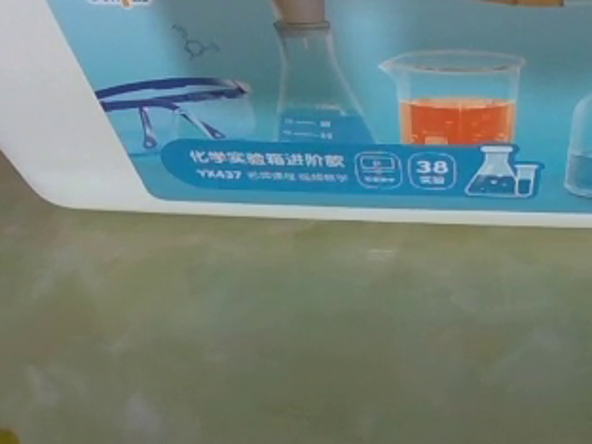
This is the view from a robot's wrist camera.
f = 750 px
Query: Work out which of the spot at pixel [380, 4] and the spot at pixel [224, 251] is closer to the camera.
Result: The spot at pixel [380, 4] sits closer.
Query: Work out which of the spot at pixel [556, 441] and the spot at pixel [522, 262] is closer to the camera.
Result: The spot at pixel [556, 441] sits closer.
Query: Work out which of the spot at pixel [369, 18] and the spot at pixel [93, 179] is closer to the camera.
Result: The spot at pixel [369, 18] sits closer.
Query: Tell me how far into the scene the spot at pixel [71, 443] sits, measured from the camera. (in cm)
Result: It's roughly 19.1 cm from the lens.
